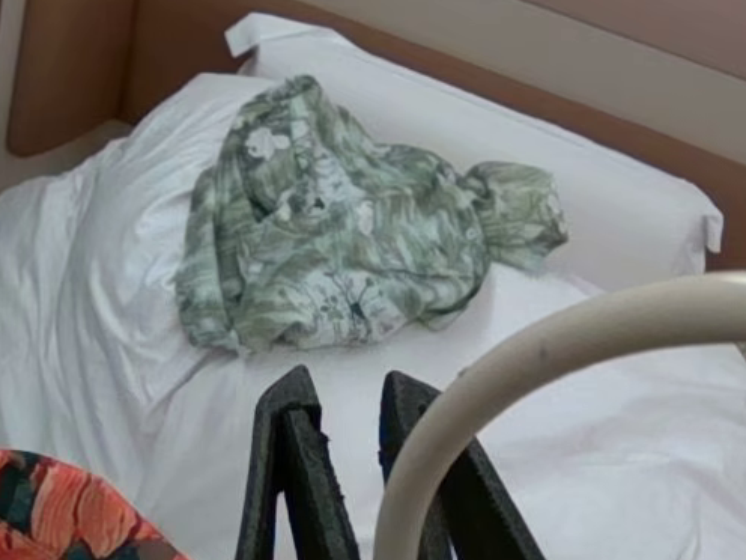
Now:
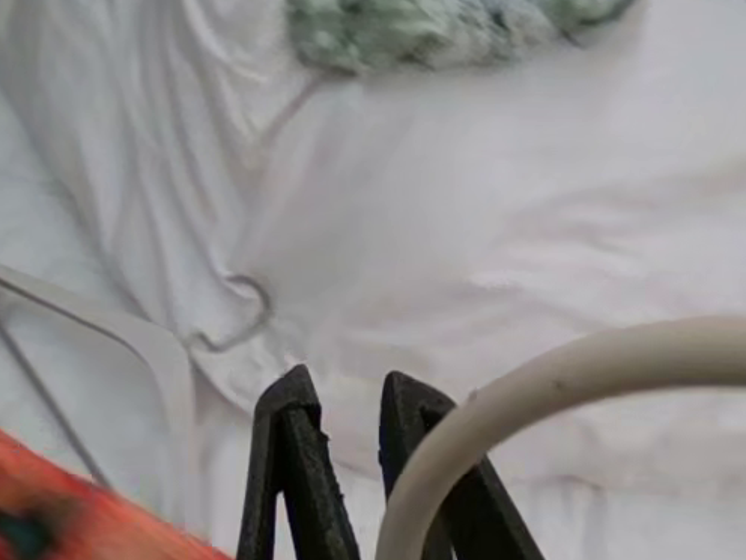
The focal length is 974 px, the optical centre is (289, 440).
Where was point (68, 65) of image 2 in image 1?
out of view
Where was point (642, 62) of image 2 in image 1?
[489, 344]
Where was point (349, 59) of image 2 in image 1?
[230, 341]
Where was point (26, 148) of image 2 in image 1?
out of view
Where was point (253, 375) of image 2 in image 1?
out of view
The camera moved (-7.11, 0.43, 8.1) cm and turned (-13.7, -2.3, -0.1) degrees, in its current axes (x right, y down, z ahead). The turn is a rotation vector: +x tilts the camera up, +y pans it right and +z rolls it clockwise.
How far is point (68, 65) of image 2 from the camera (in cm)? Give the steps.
Match in image 1: out of view, so can't triangulate
Depth ≈ 105.2 cm
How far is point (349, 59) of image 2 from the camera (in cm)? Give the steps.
Match in image 1: (230, 341)
Lens distortion: small
Without the rotation = (230, 341) rotated by (13.7, 2.3, 0.1) degrees = (268, 95)
Shift in x = 268 - 349 = -81 px
Pixels from centre = 268 - 289 = -21 px
Depth = (focal length · move right - pixels from centre · move ahead) / shift = (974 · (-7.11) - (-21) · 8.1) / (-81) = (-6925.14 - (-170.1)) / (-81) = -6755.04 / (-81) = 83.4 cm
